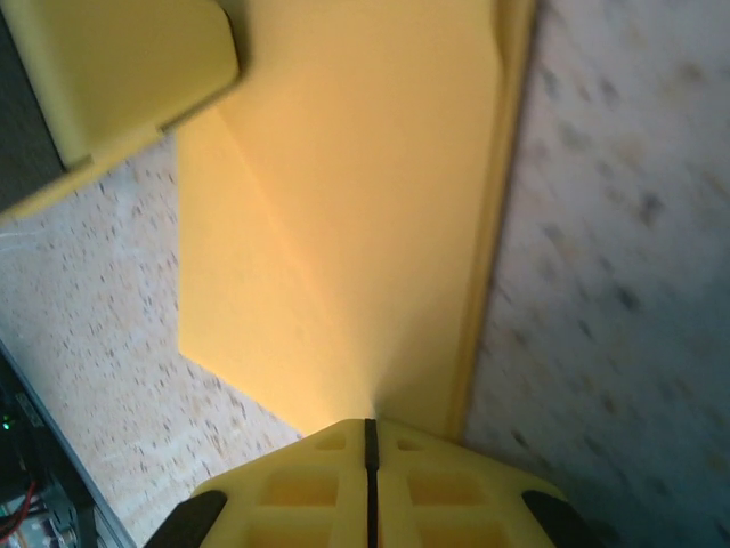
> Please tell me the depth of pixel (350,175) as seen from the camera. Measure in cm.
8.3 centimeters.
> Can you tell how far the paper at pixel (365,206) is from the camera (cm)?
8.2 centimeters.
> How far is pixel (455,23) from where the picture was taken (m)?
0.064 meters.
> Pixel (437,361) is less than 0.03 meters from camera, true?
No.
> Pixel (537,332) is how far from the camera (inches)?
2.6 inches.
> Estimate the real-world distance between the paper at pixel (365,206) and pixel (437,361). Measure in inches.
1.2 inches.
